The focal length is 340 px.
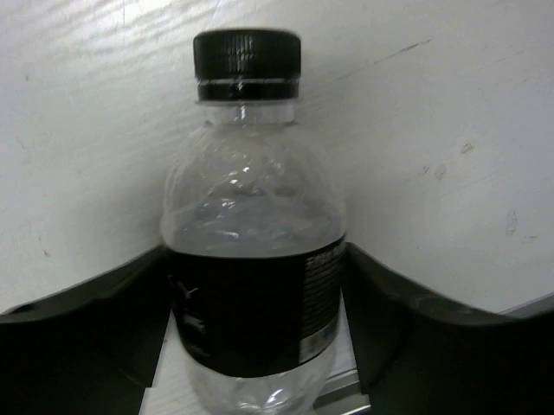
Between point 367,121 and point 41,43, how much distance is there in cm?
12.2

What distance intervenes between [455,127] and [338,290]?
0.087 metres

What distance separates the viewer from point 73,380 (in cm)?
7.3

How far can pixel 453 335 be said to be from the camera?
0.179 feet

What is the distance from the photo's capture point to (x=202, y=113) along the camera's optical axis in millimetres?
130

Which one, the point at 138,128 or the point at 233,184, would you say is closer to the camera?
the point at 233,184

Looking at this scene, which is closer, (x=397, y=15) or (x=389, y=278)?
(x=389, y=278)

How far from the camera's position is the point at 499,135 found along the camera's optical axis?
149 millimetres

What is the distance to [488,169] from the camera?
0.509 ft

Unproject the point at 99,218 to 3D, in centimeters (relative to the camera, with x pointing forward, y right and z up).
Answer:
(14.2, -7.2, -0.3)

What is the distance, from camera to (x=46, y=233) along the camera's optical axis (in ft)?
0.464

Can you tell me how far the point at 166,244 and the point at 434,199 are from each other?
121 millimetres

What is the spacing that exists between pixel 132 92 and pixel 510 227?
0.186 metres

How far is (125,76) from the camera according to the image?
0.122 meters

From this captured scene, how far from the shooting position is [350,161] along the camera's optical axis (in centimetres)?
14.5

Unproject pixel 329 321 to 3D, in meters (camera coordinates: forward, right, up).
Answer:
(0.125, 0.022, -0.041)

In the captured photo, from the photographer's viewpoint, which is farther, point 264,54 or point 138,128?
point 138,128

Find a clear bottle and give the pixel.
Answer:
(251, 216)
